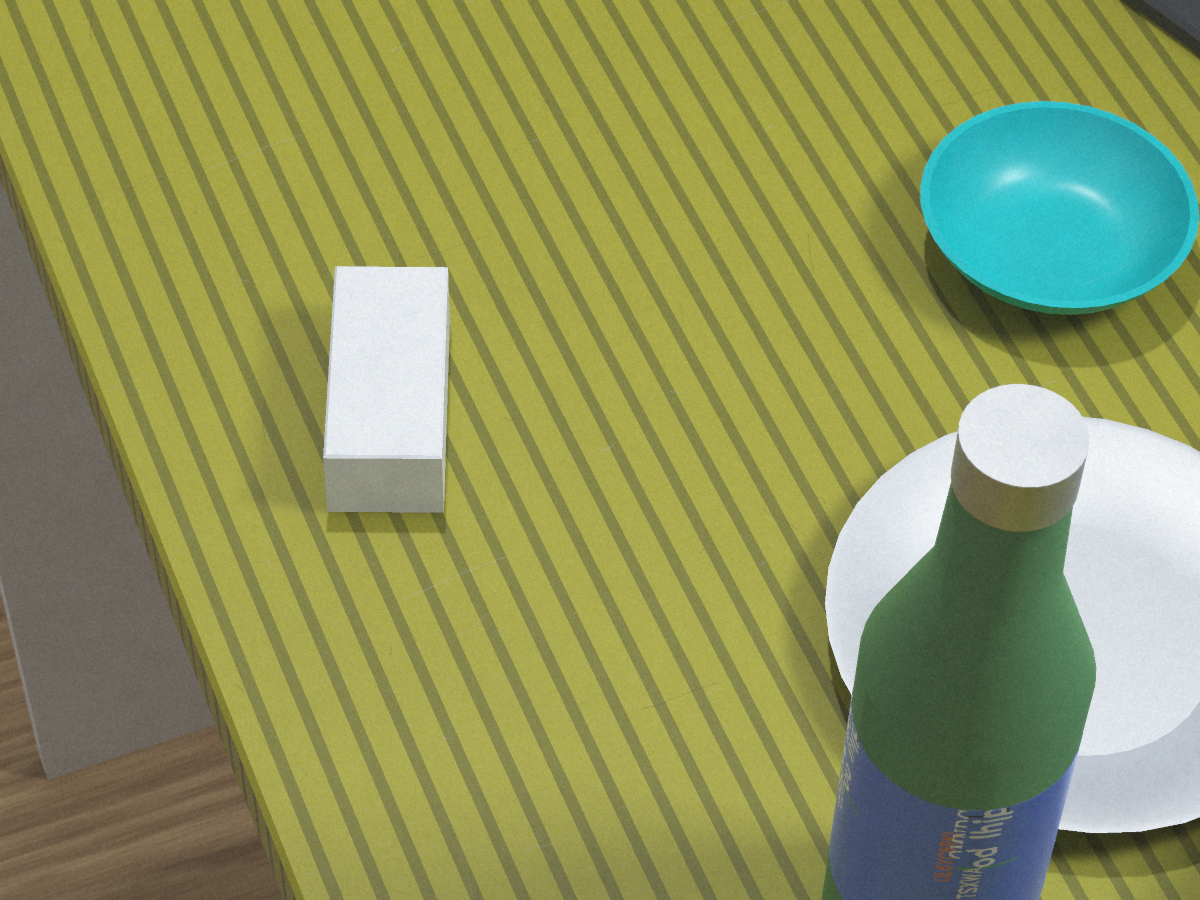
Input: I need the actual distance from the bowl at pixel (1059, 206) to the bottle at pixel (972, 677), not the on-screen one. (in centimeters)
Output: 34.4 cm
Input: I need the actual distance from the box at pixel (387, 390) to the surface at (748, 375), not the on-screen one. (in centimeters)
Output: 12.4 cm
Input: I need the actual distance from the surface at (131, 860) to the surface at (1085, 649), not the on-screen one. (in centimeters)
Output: 111.0 cm
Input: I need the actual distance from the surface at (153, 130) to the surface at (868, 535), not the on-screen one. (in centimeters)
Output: 30.0 cm
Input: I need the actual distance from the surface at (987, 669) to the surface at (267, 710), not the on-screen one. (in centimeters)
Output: 26.9 cm
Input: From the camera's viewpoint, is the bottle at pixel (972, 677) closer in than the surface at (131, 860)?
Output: Yes
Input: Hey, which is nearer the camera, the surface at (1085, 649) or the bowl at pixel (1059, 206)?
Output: The surface at (1085, 649)
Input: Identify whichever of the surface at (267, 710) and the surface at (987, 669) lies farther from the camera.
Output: The surface at (267, 710)
